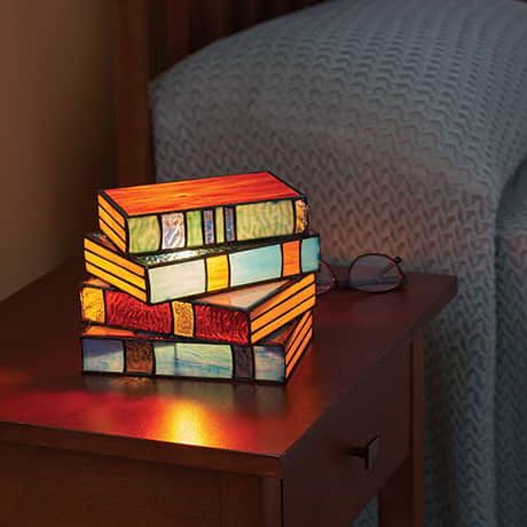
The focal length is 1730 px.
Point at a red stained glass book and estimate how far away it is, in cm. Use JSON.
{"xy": [204, 312], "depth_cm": 138.8}
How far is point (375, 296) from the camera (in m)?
1.617
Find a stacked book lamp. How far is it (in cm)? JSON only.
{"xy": [199, 280], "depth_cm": 139.7}
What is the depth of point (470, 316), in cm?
175.8
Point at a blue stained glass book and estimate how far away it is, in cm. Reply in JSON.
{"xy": [195, 355], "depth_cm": 139.8}
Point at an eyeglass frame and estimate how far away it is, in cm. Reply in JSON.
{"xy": [354, 288], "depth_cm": 163.3}
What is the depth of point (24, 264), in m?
1.913
